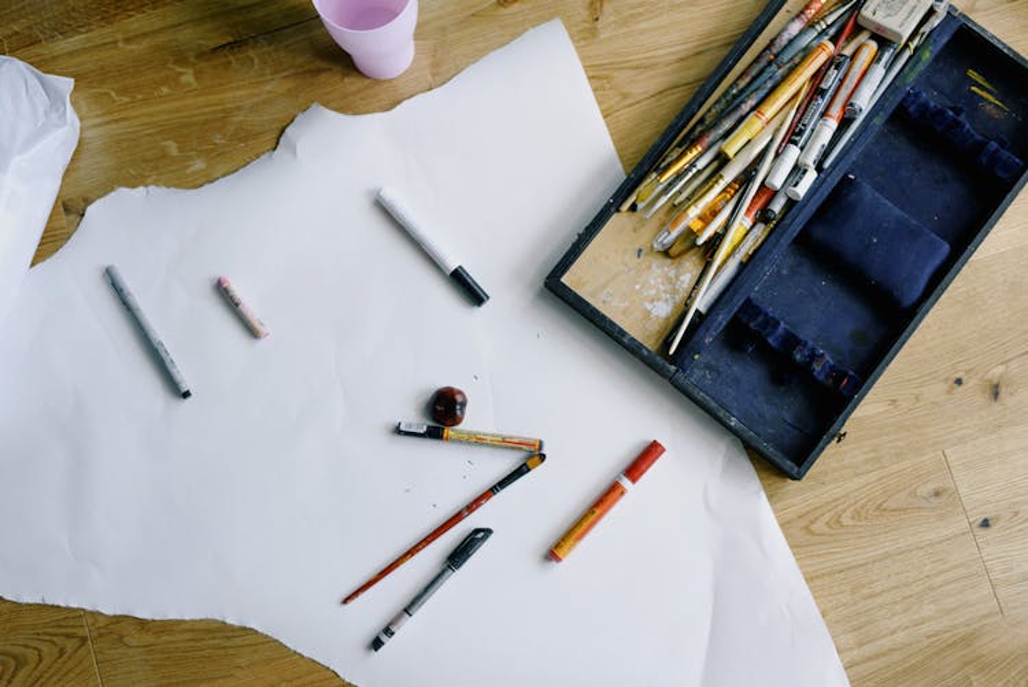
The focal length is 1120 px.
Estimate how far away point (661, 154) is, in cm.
93.6
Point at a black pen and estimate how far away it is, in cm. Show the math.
Pixel: (435, 583)
Edge pixels: (373, 649), (487, 528)
Size in pixels = sqrt((487 - 373)^2 + (649 - 528)^2) = 166 px
Real size ≈ 13.5 cm
Depth = focal length * real size / size in pixels = 1120 * 13.5 / 166 = 91.1 cm
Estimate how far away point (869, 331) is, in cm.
94.1
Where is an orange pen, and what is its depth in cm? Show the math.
Pixel: (606, 501)
Edge pixels: (553, 560), (659, 442)
Size in pixels = sqrt((659 - 553)^2 + (560 - 442)^2) = 159 px
Real size ≈ 13.1 cm
Depth = focal length * real size / size in pixels = 1120 * 13.1 / 159 = 92.3 cm
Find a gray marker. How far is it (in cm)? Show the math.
Pixel: (147, 329)
Edge pixels: (107, 266), (188, 396)
Size in pixels = sqrt((188 - 107)^2 + (396 - 266)^2) = 153 px
Real size ≈ 12.8 cm
Depth = focal length * real size / size in pixels = 1120 * 12.8 / 153 = 93.7 cm
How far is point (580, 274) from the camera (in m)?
0.937
